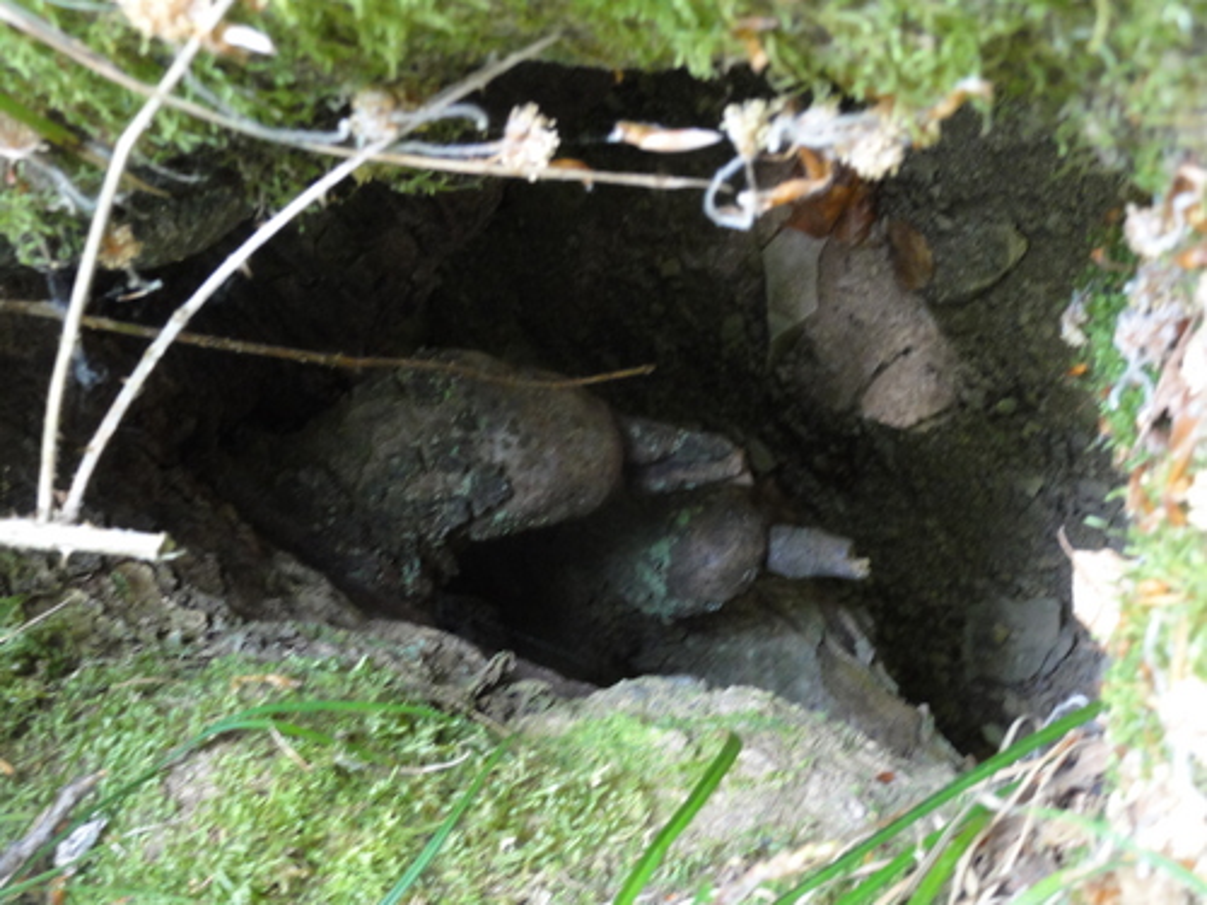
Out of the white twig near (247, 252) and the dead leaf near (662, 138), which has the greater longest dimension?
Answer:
The white twig.
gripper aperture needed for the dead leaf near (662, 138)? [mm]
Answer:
About 7 mm.
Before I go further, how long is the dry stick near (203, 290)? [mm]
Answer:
About 194 mm.
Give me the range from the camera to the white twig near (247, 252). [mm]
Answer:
About 379 mm.
